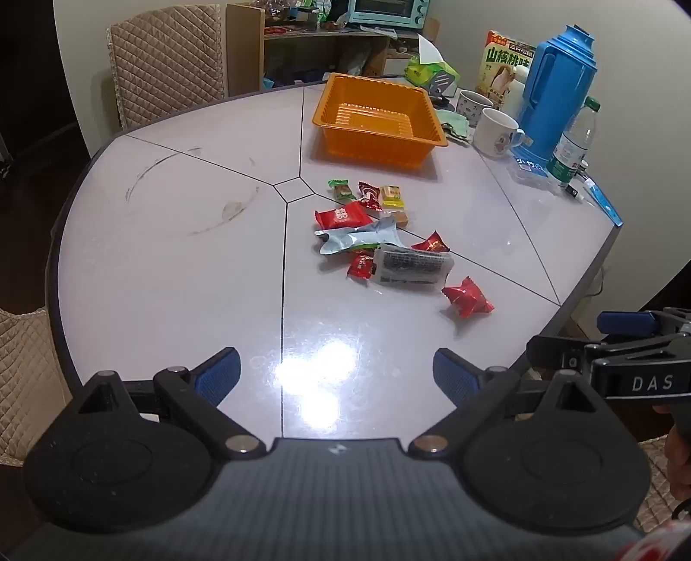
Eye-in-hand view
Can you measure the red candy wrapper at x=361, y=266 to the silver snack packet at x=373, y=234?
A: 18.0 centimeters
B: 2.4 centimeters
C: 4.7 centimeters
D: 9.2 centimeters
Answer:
C
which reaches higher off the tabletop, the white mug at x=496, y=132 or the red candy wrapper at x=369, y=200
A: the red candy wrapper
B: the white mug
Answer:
B
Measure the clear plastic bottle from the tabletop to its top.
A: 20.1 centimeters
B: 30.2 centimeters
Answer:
A
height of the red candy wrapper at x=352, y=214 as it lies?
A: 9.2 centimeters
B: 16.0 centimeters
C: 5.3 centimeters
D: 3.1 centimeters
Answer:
D
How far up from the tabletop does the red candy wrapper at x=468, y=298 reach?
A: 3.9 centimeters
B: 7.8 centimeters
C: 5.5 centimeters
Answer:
A
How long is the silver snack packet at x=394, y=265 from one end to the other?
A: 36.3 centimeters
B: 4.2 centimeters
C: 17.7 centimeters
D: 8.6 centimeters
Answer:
D
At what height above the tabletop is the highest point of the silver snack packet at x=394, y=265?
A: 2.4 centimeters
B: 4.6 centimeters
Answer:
B
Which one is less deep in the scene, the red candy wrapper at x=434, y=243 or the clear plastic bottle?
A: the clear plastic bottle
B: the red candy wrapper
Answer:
B
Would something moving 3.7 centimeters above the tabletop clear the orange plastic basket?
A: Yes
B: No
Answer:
B
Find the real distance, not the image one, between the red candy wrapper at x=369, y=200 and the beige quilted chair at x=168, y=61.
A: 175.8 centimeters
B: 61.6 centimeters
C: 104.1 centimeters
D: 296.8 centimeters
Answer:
C
